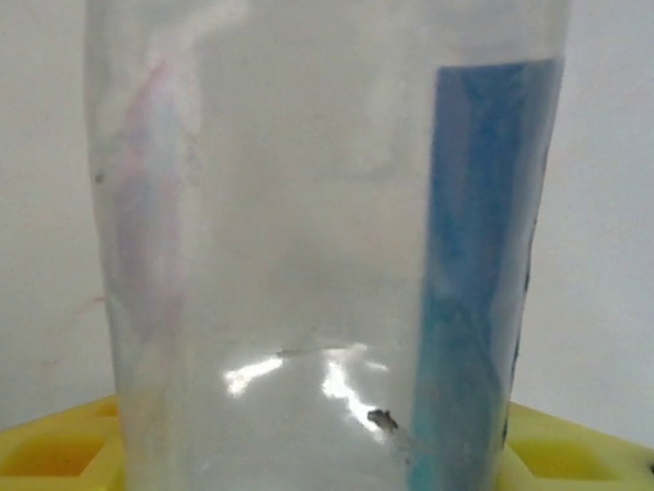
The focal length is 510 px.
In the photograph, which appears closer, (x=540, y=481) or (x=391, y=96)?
(x=540, y=481)

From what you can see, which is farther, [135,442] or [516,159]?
[516,159]

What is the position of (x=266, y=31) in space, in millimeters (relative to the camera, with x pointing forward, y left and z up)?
(185, 23, 80)

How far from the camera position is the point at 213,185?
19.5 cm

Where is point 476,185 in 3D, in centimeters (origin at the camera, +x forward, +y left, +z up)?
(18.9, -5.5, 2.2)

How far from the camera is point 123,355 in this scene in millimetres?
206

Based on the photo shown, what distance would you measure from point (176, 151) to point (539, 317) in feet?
0.494

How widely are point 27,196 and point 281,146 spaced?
108 mm

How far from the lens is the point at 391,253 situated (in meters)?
0.196

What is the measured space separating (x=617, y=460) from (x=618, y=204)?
0.137 m

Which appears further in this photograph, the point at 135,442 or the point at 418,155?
the point at 418,155

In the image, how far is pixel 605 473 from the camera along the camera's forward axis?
0.216 feet

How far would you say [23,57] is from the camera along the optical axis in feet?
0.628

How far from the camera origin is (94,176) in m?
0.196

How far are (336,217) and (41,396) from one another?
0.151m

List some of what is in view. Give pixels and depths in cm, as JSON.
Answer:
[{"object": "bottle", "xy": [326, 242], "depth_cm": 19.6}]

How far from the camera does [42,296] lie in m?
0.206

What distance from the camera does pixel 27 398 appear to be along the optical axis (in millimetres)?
214
